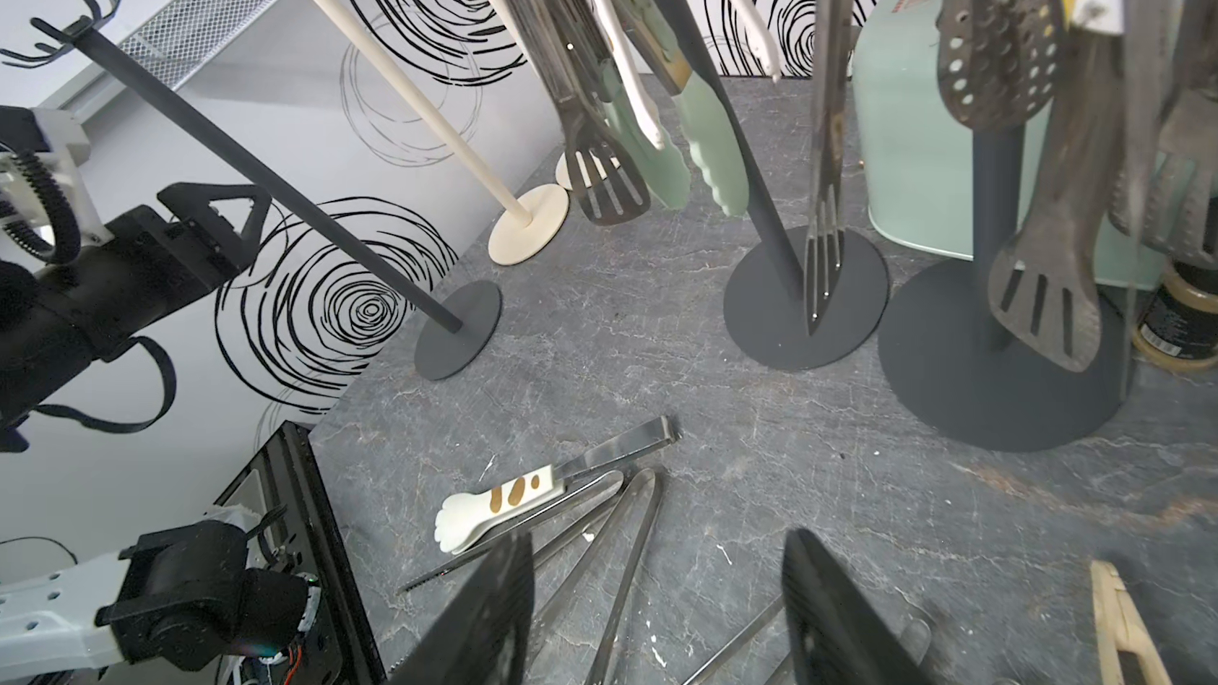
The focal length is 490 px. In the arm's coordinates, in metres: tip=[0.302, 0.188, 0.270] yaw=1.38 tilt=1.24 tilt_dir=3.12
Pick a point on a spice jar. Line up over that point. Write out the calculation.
Spice jar: pixel (1206, 303)
Going straight down, the gripper lands at: (863, 680)
Offset right in the image: about 0.203 m
Offset up in the image: about 0.123 m
Image right, in the arm's axes = (cos(yaw), sin(yaw)) = (cos(1.38), sin(1.38)) = (0.190, 0.982)
Image up, in the arm's axes = (-sin(yaw), cos(yaw)) = (-0.982, 0.190)
Move = offset right * image right + offset up * image up = 0.203 * (0.190, 0.982) + 0.123 * (-0.982, 0.190) = (-0.082, 0.223) m
New position = tip + move = (0.302, 0.188) + (-0.082, 0.223) = (0.220, 0.411) m
Length of the move = sqrt((-0.082)^2 + 0.223^2) = 0.238 m
Lined up to begin with (within 0.02 m)? 0.238 >= 0.02, so no
